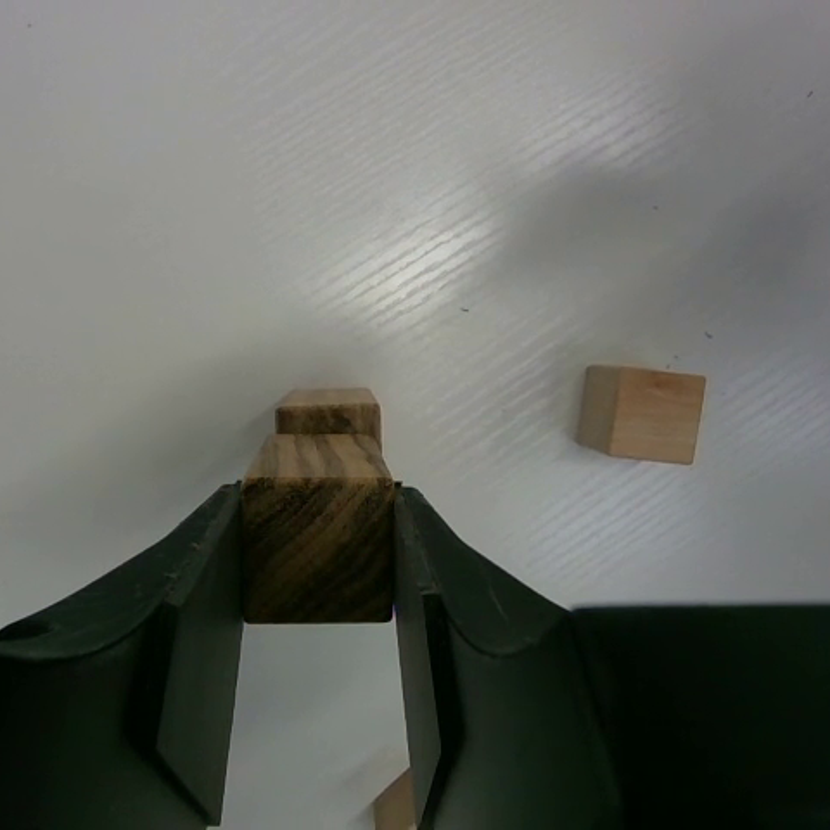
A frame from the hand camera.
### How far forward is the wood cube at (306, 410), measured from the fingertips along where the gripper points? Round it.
4 cm

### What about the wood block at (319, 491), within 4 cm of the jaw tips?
yes

